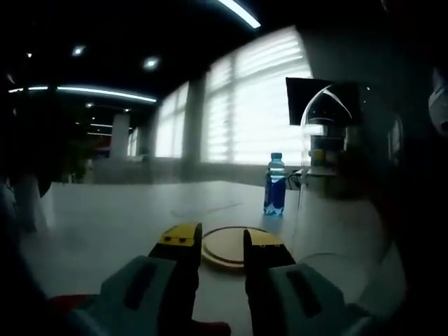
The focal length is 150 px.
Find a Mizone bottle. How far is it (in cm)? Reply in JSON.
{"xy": [275, 184], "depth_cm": 46.7}
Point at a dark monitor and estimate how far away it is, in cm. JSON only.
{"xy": [308, 94], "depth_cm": 87.8}
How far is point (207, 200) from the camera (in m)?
0.67
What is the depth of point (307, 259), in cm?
19.9
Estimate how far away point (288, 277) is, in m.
0.05
